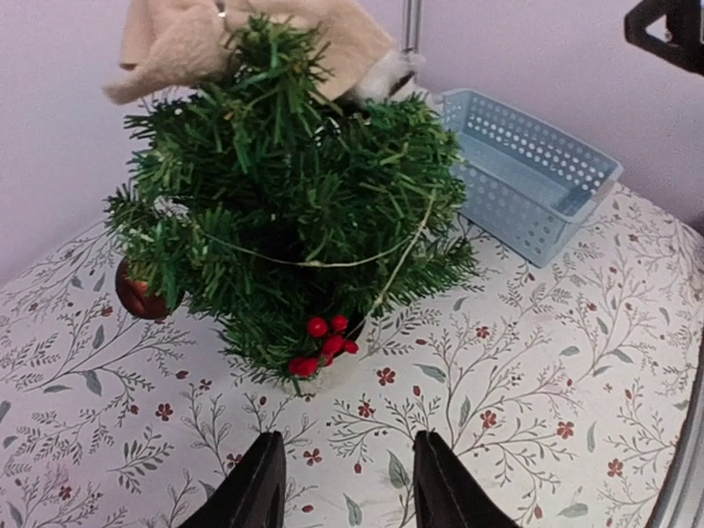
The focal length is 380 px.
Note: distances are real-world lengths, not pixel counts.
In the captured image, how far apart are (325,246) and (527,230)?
0.32 metres

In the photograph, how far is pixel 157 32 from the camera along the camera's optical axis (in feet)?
0.33

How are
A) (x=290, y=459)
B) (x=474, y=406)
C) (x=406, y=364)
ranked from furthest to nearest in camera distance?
(x=406, y=364) > (x=474, y=406) > (x=290, y=459)

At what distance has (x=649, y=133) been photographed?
0.48 m

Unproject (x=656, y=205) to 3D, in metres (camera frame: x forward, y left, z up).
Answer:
(0.527, -0.567, 0.099)

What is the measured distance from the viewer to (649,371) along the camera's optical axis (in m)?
0.29

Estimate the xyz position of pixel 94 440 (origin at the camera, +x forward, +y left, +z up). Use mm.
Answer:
(255, 228, -162)

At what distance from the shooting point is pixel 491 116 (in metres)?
0.55

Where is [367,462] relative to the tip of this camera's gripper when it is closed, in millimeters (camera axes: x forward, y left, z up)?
(165, -14, -104)

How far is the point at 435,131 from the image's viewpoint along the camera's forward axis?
15.5cm

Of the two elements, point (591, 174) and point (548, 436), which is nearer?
point (548, 436)

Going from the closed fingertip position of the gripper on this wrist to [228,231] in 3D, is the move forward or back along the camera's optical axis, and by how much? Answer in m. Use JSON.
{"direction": "forward", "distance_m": 0.047}

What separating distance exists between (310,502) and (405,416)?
102 millimetres

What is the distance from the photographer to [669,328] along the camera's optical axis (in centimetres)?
32.6

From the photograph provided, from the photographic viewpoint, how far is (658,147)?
48.2 cm

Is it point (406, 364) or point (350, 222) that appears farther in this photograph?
point (406, 364)

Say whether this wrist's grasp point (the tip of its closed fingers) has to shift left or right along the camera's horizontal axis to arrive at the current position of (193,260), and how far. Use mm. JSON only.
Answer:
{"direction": "left", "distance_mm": 60}

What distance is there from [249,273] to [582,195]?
521 millimetres

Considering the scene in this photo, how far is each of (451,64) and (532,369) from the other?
670 mm

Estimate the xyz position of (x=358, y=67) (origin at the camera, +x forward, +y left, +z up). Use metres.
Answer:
(0.137, -0.004, 0.077)

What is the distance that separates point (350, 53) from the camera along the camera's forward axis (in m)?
0.13

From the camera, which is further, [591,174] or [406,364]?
[591,174]

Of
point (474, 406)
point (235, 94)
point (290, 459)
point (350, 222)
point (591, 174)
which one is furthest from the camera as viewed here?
point (591, 174)

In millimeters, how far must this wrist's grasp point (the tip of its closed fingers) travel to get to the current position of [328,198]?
86

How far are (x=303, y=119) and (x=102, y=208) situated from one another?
515 millimetres

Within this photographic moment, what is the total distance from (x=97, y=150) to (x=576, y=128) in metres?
0.80

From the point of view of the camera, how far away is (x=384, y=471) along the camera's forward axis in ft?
0.83
